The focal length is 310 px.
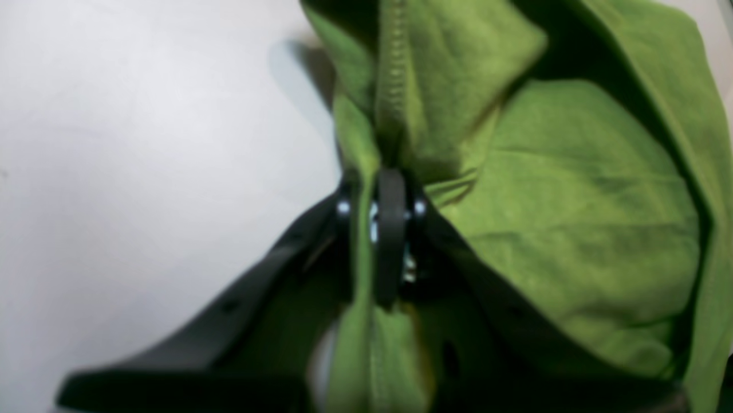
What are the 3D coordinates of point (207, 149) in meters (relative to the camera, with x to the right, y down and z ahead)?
(-0.058, -0.021, 0.109)

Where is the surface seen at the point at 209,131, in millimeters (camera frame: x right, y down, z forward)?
(-58, -28, 110)

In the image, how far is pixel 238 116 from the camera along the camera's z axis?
0.113 m

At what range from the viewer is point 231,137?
0.366 feet

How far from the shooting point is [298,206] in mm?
117

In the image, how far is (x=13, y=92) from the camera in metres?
0.093

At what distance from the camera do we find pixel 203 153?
4.27 inches

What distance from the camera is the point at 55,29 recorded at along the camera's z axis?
9.8cm

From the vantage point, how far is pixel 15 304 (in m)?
0.089

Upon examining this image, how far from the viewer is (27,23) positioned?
96mm

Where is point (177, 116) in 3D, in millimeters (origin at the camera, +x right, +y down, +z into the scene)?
(-67, -32, 107)

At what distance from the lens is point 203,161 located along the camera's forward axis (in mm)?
108
